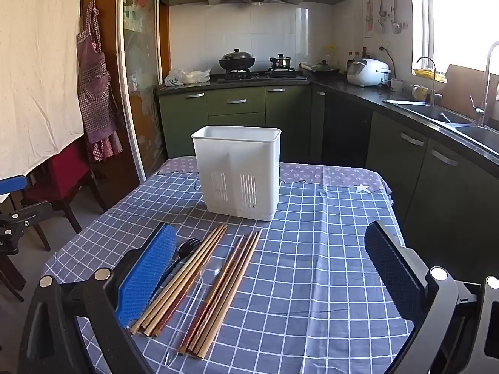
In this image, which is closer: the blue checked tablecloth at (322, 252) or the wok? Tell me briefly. The blue checked tablecloth is closer to the camera.
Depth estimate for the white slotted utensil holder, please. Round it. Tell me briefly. 38 centimetres or so.
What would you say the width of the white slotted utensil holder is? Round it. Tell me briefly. About 14 centimetres across.
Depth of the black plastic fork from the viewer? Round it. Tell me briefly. Looks like 33 centimetres.
